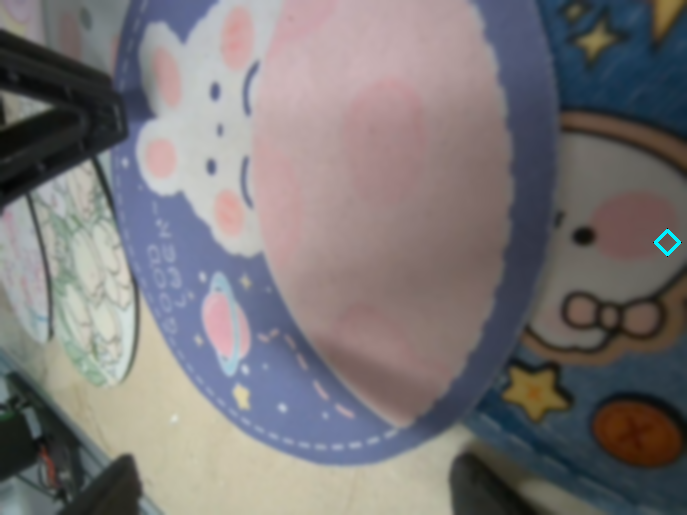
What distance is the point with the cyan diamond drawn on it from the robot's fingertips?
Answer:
about 9.3 centimeters
